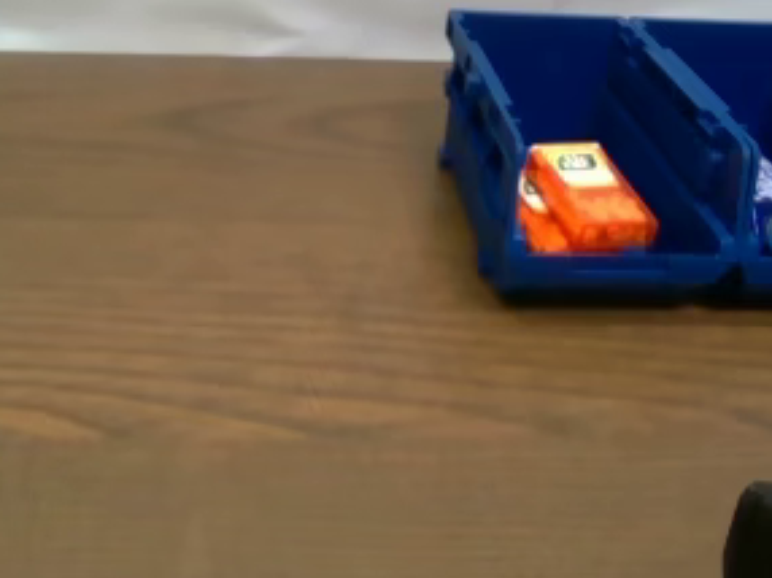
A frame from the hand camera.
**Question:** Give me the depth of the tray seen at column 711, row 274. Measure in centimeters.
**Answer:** 36.9 cm.

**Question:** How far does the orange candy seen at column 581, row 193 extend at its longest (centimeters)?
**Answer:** 6.1 cm.

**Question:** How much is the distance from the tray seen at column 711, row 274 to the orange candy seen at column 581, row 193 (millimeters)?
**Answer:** 63 mm.

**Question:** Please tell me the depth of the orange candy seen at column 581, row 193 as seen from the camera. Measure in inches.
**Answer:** 15.1 in.

